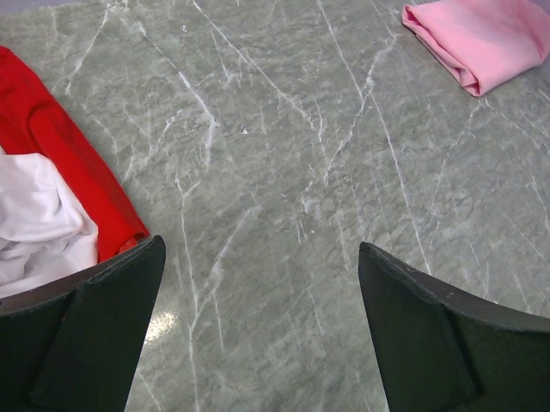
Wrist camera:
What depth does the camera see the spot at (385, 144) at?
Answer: 0.481 m
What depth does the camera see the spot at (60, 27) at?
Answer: 0.452 m
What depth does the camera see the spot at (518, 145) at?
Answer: 0.539 m
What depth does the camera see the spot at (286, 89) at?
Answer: 0.487 m
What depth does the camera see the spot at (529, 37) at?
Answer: 0.619 m
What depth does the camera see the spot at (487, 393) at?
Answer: 0.063 m
